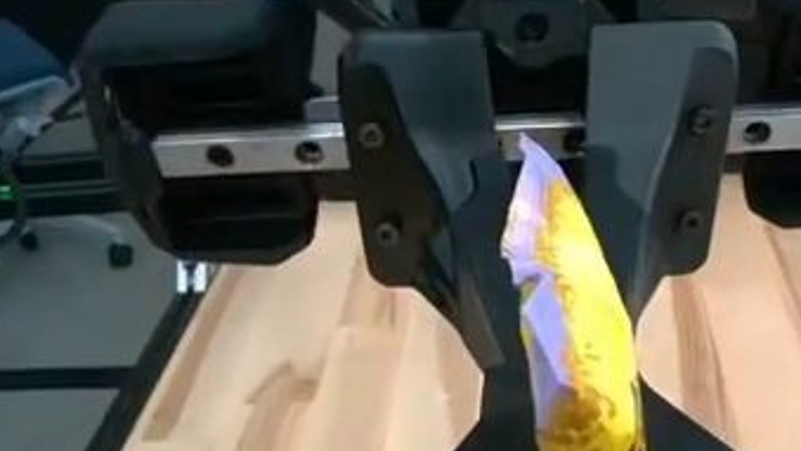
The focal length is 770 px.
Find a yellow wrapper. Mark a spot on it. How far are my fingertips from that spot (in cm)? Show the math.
Where the fingertips would meet: pixel (587, 409), depth ≈ 10.9 cm
Yellow wrapper: pixel (577, 329), depth ≈ 8.5 cm
Ahead = object depth − fingertip depth = 8.5 − 10.9 = -2.4 cm
Right of the fingertips ≈ -0.3 cm
Down from the fingertips ≈ -1.3 cm
Total distance = √(ahead² + right² + down²) = √((-2.4)² + (-0.3)² + (-1.3)²) = 2.7 cm
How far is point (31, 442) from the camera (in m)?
1.567
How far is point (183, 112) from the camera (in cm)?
17.5
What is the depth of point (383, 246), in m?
0.167
